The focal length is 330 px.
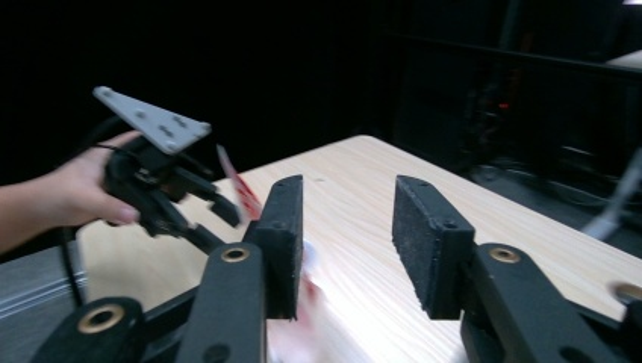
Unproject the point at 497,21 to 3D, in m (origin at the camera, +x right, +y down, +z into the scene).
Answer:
(0.797, -0.718, 1.470)

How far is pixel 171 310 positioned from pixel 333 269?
1.222 ft

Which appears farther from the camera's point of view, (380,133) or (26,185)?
(380,133)

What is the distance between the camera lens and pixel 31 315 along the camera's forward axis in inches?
41.71

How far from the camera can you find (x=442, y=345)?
0.333 m

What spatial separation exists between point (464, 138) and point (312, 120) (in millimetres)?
807

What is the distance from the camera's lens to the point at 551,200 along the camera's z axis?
159.4cm

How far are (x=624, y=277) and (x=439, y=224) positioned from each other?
19.45 inches

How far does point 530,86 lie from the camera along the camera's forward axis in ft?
5.501

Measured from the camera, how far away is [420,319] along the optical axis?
1.176ft

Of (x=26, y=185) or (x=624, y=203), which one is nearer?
(x=26, y=185)

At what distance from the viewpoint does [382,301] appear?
0.379m

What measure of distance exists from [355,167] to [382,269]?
0.897ft

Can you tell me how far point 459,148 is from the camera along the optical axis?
1.658m

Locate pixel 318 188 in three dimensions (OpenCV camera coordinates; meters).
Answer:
(-0.003, 0.013, 0.588)

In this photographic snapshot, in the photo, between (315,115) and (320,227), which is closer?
(320,227)

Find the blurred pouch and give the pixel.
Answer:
(241, 194)

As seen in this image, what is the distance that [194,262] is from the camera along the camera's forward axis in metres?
0.437
